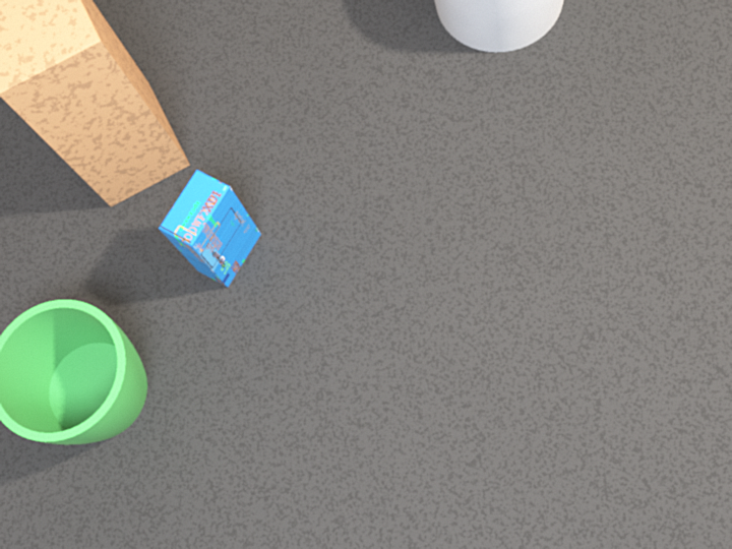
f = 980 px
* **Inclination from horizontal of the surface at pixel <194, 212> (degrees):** 0
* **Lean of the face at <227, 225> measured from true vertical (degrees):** 0
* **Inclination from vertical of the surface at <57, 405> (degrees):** 89
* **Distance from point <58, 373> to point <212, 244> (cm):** 11.5
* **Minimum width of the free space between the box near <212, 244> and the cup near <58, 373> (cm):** 4.8
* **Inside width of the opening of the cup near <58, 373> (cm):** 6.1
